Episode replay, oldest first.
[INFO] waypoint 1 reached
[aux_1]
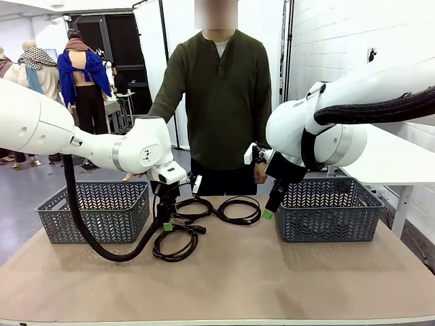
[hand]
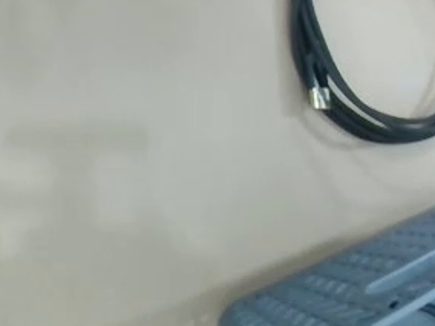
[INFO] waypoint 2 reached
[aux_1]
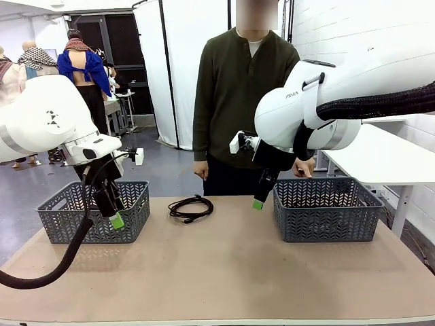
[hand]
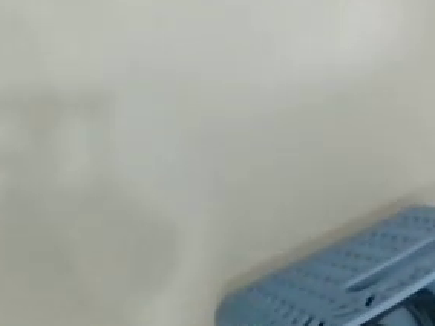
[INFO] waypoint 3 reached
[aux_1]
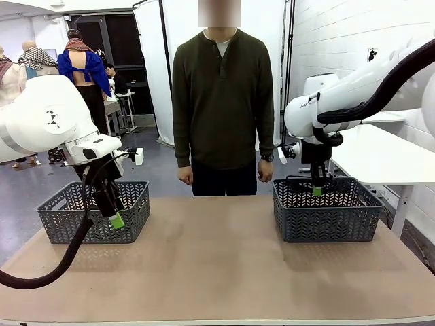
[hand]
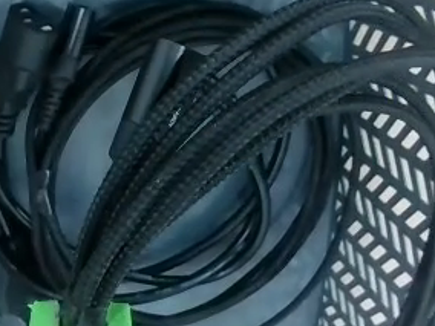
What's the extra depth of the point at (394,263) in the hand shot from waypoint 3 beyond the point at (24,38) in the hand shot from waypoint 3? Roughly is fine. 6 cm
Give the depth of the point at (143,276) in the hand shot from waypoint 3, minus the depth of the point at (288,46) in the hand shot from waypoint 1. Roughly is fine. -5 cm
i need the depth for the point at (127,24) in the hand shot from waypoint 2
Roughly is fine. 35 cm
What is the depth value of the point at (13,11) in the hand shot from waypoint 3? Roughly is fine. 21 cm
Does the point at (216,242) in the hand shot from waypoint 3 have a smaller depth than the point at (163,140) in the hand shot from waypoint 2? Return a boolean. true
